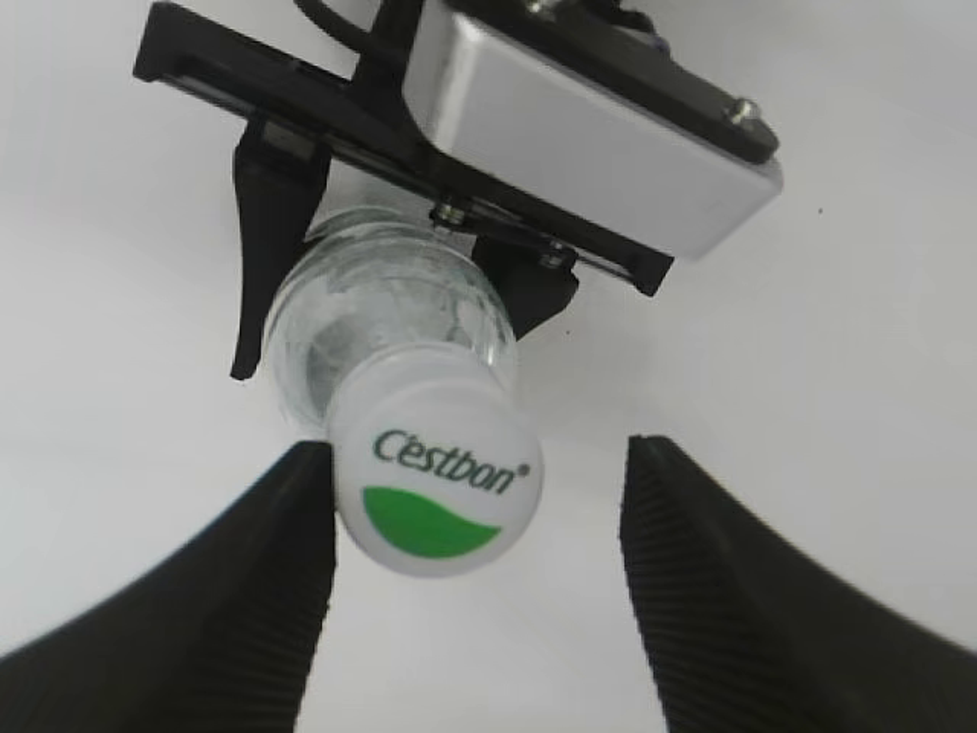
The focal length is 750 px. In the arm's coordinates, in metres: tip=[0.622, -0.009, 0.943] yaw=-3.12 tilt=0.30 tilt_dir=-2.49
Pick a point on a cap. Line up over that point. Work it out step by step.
Cap: at (434, 457)
Going straight down, the gripper lands at: (485, 495)
Offset right in the picture ~ -0.012 m
Offset up in the picture ~ 0.015 m
Picture right, in the arm's axes = (cos(yaw), sin(yaw)) = (cos(-3.12), sin(-3.12)) = (-1.000, -0.022)
Picture up, in the arm's axes = (-sin(yaw), cos(yaw)) = (0.022, -1.000)
Move = offset right * picture right + offset up * picture up = -0.012 * (-1.000, -0.022) + 0.015 * (0.022, -1.000) = (0.012, -0.015) m
Goal = tip + move = (0.622, -0.009) + (0.012, -0.015) = (0.634, -0.024) m
Distance to move = sqrt(0.012**2 + (-0.015)**2) = 0.019 m
Lined up to begin with (within 0.02 m)? 0.019 < 0.02, so yes
